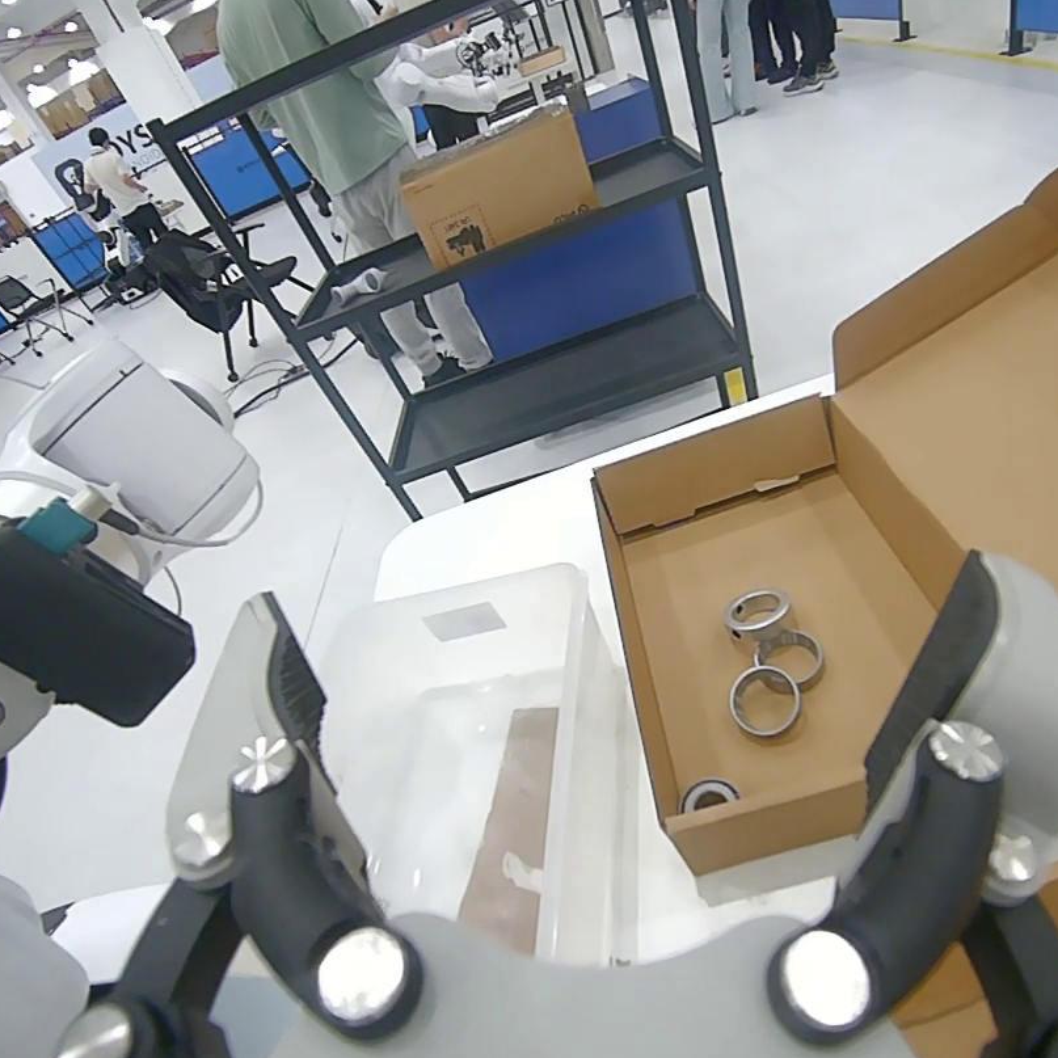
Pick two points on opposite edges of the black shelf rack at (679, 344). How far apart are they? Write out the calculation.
True size ≈ 74.9 cm
Edge pixels: (406, 13), (585, 419)
Size in the image = √((585 − 406)² + (419 − 13)²) = 444 px
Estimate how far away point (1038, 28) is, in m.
3.325
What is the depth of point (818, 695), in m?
0.414
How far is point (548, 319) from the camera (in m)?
1.638
